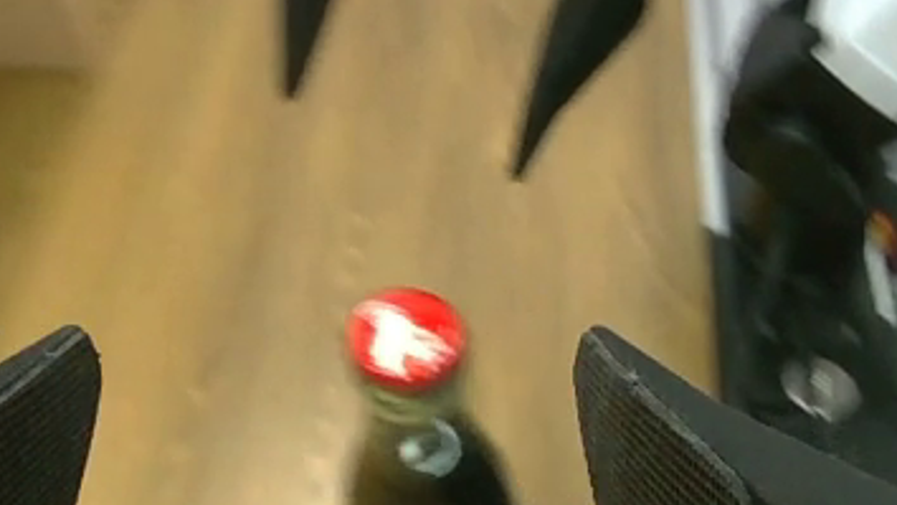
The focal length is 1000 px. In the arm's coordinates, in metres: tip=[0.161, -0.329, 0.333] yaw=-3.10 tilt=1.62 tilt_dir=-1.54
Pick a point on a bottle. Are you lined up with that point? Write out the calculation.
Bottle: at (429, 498)
Where the gripper would land if lowered straight down: below the image
Error right in the image ≈ 0.007 m
Error up in the image ≈ 0.042 m
Image right, in the arm's axes = (cos(yaw), sin(yaw)) = (cos(-3.10), sin(-3.10)) = (-0.999, -0.042)
Image up, in the arm's axes = (-sin(yaw), cos(yaw)) = (0.042, -0.999)
Move = error right × image right + error up × image up = 0.007 × (-0.999, -0.042) + 0.042 × (0.042, -0.999) = (-0.005, -0.042) m
Goal = tip + move = (0.161, -0.329) + (-0.005, -0.042) = (0.156, -0.371) m
Distance to move = √((-0.005)² + (-0.042)²) = 0.042 m
Lined up (within 0.02 m)? 0.042 ≥ 0.02, so no
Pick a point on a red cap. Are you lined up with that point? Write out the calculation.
Red cap: at (406, 333)
Where the gripper would land if lowered straight down: below the image
Error right in the image ≈ 0.007 m
Error up in the image ≈ 0.053 m
Image right, in the arm's axes = (cos(yaw), sin(yaw)) = (cos(-3.10), sin(-3.10)) = (-0.999, -0.042)
Image up, in the arm's axes = (-sin(yaw), cos(yaw)) = (0.042, -0.999)
Move = error right × image right + error up × image up = 0.007 × (-0.999, -0.042) + 0.053 × (0.042, -0.999) = (-0.005, -0.053) m
Goal = tip + move = (0.161, -0.329) + (-0.005, -0.053) = (0.156, -0.382) m
Distance to move = √((-0.005)² + (-0.053)²) = 0.053 m
Lined up (within 0.02 m)? 0.053 ≥ 0.02, so no
